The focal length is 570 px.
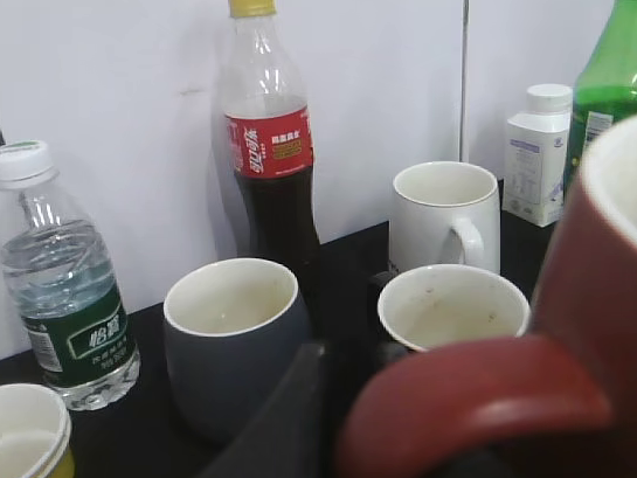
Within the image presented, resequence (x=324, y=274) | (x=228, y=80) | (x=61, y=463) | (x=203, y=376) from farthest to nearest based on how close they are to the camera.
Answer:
(x=324, y=274)
(x=228, y=80)
(x=203, y=376)
(x=61, y=463)

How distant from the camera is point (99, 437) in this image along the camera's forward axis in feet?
1.158

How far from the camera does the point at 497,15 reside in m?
0.530

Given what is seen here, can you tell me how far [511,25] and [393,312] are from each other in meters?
0.359

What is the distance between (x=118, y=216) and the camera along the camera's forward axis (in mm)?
434

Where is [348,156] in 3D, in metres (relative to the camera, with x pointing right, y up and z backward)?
(0.027, 0.074, -0.509)

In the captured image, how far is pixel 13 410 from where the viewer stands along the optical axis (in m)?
0.289

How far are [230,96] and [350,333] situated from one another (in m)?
0.186

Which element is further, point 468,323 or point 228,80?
point 228,80

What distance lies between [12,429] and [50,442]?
0.024 meters

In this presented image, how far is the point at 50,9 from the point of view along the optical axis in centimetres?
36.4

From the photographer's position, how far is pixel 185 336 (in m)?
0.310

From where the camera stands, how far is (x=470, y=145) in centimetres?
57.8

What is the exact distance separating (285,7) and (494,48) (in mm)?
224

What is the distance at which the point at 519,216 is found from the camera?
54.8 cm

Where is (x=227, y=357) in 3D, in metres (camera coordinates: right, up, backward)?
(-0.048, -0.062, -0.307)

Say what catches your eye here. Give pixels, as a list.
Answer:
- red cup [620,354]
